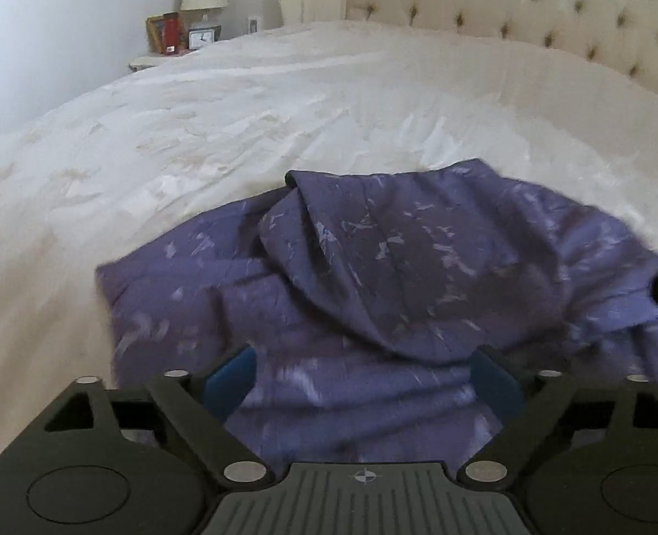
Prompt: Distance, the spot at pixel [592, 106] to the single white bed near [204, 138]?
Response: around 0.777 m

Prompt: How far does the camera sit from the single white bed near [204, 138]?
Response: around 0.488 m

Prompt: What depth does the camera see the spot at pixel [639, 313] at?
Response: around 0.203 m

